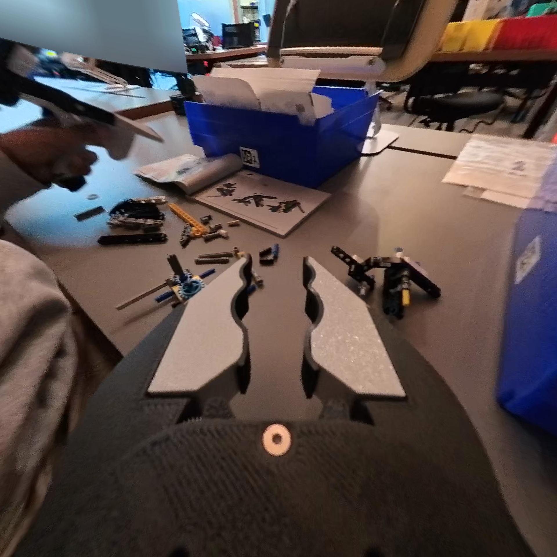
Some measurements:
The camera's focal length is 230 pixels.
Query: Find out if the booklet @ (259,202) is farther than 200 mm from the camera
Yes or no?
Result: Yes.
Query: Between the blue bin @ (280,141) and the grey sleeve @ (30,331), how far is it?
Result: 357 mm.
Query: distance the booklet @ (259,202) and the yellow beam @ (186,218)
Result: 108 mm.
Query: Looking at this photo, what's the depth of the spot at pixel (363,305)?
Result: 94 mm.
